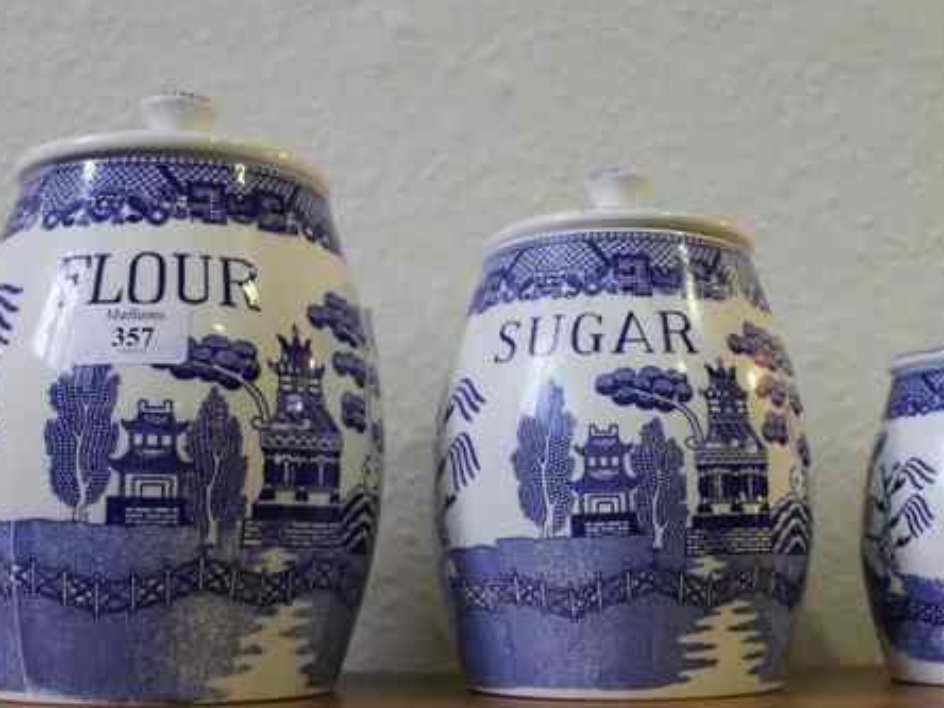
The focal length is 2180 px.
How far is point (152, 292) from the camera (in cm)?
91.9
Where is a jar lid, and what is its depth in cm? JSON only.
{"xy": [171, 137], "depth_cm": 94.5}
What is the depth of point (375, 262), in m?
1.174
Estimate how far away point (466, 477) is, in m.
0.974
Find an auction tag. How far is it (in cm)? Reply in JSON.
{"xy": [130, 334], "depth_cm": 90.8}
